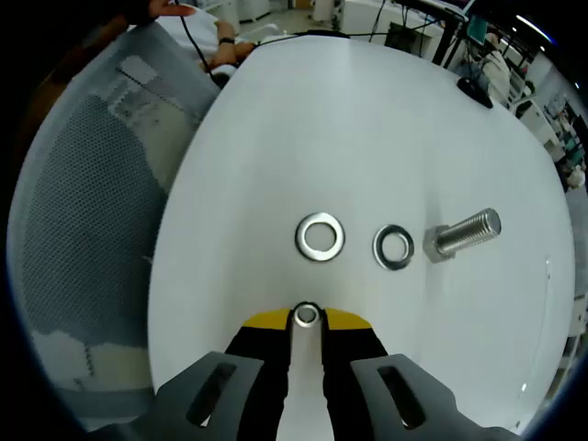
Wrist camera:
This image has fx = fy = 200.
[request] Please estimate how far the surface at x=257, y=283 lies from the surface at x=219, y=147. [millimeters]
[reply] Approx. 132 millimeters.
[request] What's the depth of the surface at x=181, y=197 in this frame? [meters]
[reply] Approx. 0.153 meters.
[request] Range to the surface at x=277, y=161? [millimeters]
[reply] Approx. 160 millimeters.
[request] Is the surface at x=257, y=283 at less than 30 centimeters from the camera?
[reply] Yes.
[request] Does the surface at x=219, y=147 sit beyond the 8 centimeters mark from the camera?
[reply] Yes.
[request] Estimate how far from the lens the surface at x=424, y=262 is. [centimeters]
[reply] Approx. 13.2 centimeters.
